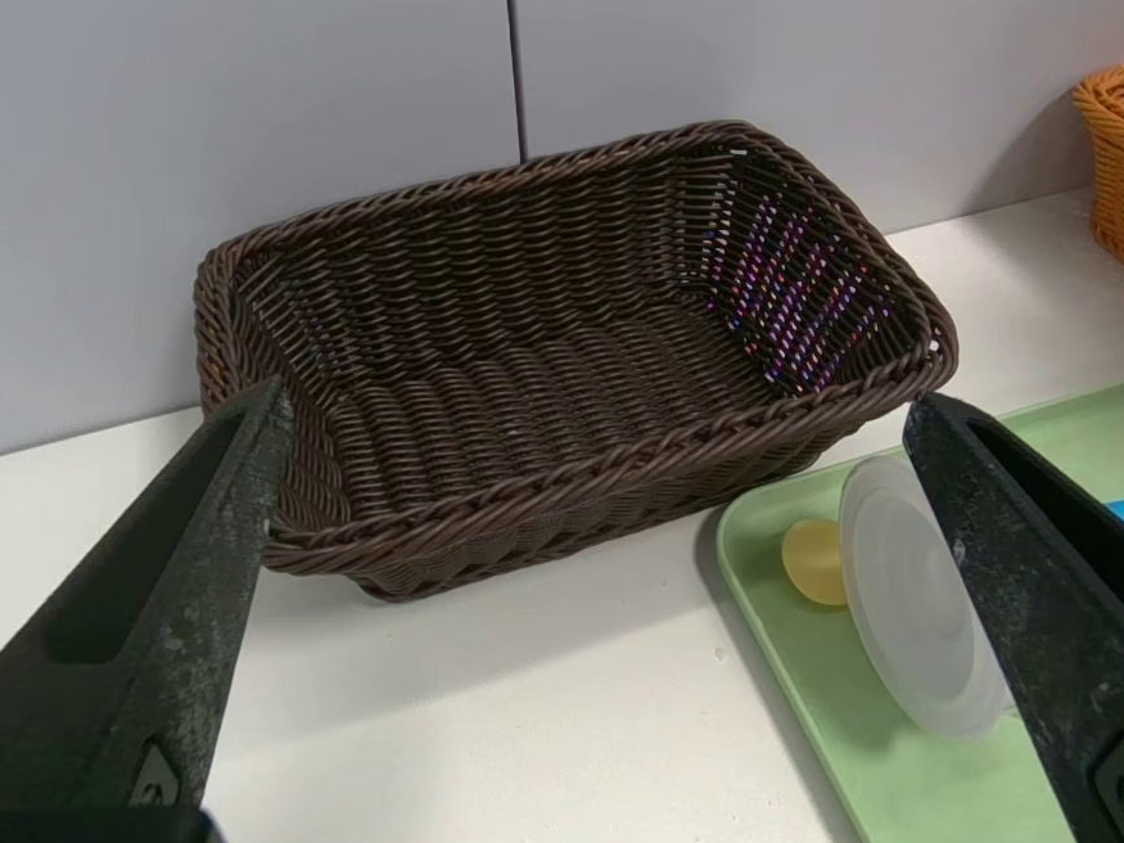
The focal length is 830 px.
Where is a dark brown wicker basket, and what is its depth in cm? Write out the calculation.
Position in the image: (538, 404)
Edges: (521, 163), (627, 533)
Apparent span = sqrt((627 - 521)**2 + (533 - 163)**2) = 385 px
Actual span ~ 19.1 cm
Depth = focal length * actual span / apparent span = 830 * 19.1 / 385 = 41.2 cm
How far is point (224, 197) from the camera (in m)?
0.390
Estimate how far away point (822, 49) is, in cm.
42.4
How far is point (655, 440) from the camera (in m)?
0.305
